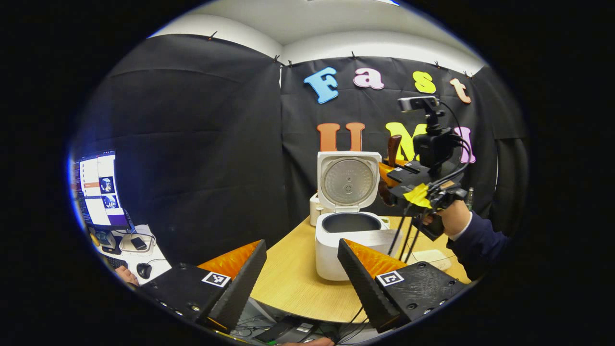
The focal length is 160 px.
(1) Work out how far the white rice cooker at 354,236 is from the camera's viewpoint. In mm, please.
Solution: Around 315 millimetres
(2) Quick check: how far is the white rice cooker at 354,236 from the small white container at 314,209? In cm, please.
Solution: Around 39.8 centimetres
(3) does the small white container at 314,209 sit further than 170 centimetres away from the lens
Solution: No
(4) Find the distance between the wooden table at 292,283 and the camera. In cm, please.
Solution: Around 32.0 centimetres
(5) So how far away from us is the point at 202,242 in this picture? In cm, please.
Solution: Around 59.1 centimetres
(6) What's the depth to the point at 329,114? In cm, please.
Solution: Around 96.0 centimetres
